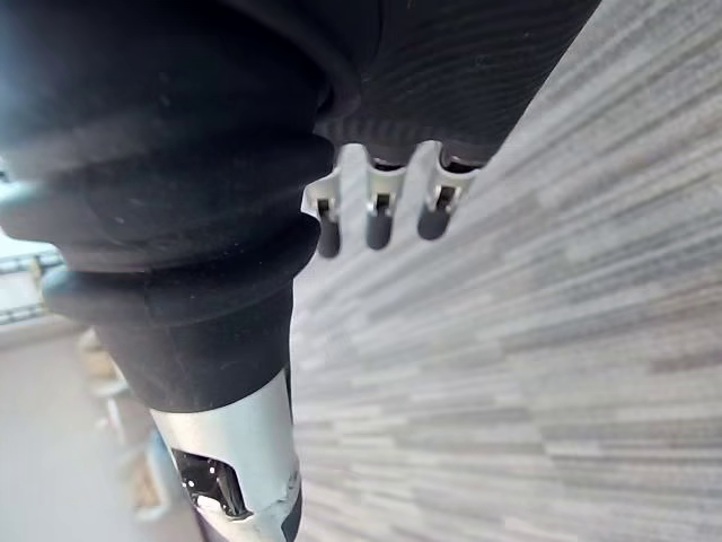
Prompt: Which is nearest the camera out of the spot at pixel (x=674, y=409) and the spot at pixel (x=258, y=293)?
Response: It's the spot at pixel (x=258, y=293).

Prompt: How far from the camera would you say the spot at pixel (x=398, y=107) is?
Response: It's 83 millimeters away.

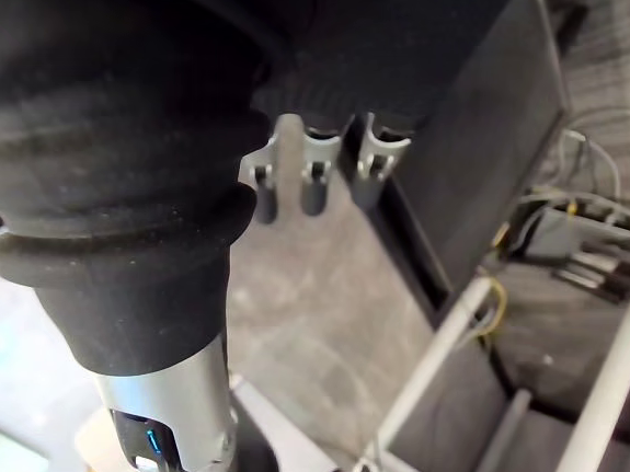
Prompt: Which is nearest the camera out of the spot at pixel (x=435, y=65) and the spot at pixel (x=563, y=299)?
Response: It's the spot at pixel (x=435, y=65).

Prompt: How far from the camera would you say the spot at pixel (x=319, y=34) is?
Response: It's 63 millimeters away.

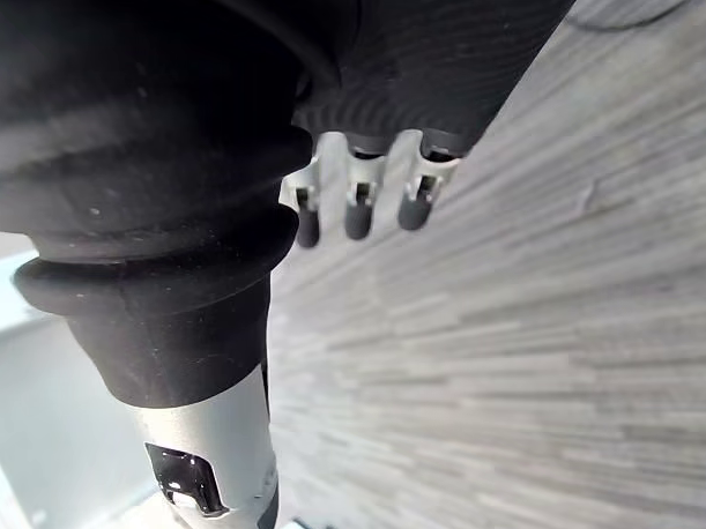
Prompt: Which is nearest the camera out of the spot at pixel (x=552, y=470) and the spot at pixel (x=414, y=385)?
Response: It's the spot at pixel (x=552, y=470).

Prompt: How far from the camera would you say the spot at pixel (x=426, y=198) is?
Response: It's 152 millimeters away.

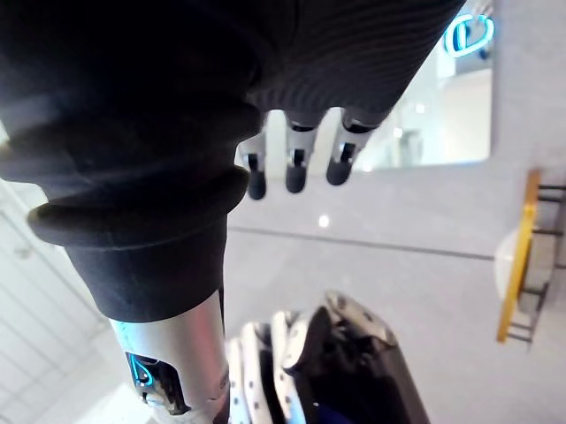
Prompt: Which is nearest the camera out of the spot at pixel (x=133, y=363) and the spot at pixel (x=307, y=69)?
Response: It's the spot at pixel (x=307, y=69).

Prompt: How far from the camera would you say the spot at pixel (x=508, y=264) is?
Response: It's 480 millimeters away.

